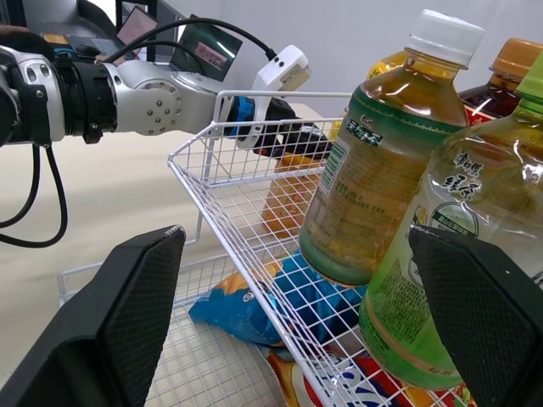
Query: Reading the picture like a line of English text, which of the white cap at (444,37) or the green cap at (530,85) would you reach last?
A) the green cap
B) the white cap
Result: A
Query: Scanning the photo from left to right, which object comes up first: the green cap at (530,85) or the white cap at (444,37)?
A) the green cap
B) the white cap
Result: B
